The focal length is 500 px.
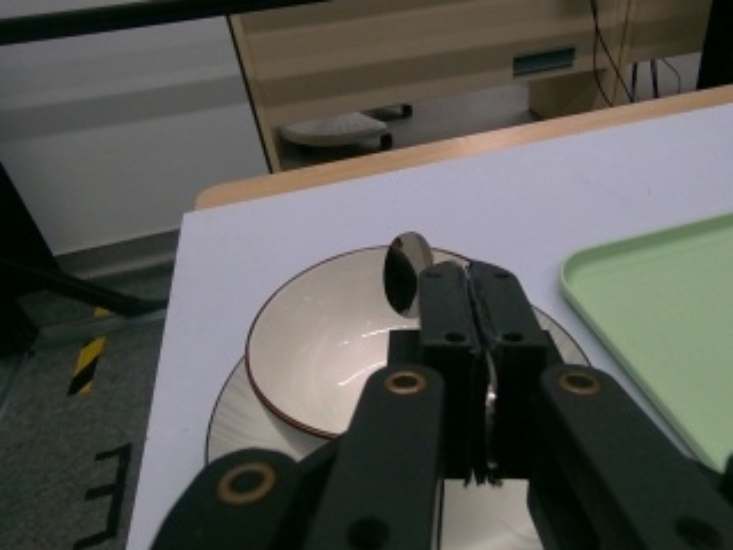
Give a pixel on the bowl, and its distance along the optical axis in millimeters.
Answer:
(317, 338), 245 millimeters

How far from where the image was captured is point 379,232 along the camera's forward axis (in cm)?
40.1

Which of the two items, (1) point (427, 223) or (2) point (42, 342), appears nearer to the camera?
(1) point (427, 223)

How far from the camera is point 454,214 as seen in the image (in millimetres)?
407

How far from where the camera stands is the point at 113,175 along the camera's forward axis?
1.392 m

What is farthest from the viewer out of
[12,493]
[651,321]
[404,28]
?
[404,28]

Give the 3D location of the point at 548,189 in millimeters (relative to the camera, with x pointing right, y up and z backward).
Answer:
(159, 75, -421)

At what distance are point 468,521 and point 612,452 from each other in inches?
6.65

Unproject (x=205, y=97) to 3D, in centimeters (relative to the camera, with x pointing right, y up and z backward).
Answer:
(-42.0, 46.6, -134.5)

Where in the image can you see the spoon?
(406,266)

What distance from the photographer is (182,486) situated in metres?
0.247

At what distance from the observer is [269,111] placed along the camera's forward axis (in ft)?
4.728

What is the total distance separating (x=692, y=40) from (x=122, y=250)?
1.859m

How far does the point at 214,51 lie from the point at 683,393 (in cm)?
134.4

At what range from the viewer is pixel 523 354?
7.9 centimetres

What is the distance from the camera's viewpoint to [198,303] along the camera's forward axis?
360 millimetres

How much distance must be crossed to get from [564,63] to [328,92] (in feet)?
2.434

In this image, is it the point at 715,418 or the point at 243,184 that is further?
the point at 243,184

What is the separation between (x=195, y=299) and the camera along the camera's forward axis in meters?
0.365
